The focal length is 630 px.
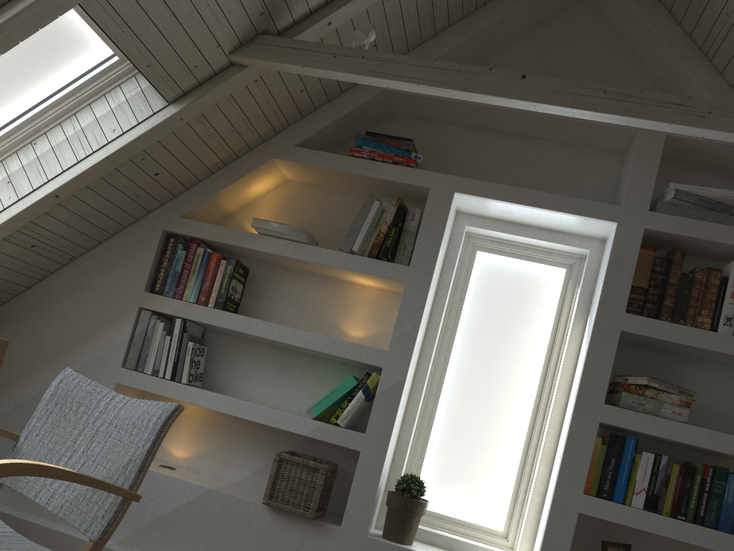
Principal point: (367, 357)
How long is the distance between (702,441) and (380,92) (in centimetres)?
176

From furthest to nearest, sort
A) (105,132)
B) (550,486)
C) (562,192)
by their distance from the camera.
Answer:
1. (562,192)
2. (550,486)
3. (105,132)

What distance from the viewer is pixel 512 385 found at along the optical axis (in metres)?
2.62

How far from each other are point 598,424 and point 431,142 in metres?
1.34

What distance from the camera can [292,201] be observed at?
273 centimetres

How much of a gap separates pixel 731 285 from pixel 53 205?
2.39 meters

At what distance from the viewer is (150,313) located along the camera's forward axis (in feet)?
8.39

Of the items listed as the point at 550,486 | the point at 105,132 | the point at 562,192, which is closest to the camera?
the point at 105,132

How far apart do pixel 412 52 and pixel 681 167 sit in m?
1.15

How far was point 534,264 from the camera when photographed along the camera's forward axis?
2.67 m

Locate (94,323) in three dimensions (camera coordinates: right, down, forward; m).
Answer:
(-1.12, -0.14, 2.58)

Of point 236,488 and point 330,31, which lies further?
point 236,488

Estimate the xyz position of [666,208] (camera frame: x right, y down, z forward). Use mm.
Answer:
(1076, -536, 2267)

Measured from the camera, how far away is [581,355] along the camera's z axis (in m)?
2.35

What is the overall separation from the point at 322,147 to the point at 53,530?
1866 mm

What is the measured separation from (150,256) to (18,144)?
1.99 feet

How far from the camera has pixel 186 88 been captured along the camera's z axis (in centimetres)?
208

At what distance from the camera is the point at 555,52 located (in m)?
2.61

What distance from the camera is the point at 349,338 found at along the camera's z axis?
2600mm

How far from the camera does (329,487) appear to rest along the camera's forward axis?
2.47 meters

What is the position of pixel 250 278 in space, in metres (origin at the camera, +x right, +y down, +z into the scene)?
(-0.50, -0.34, 2.71)

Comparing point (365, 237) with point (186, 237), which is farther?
point (186, 237)

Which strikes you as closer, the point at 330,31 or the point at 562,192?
the point at 330,31
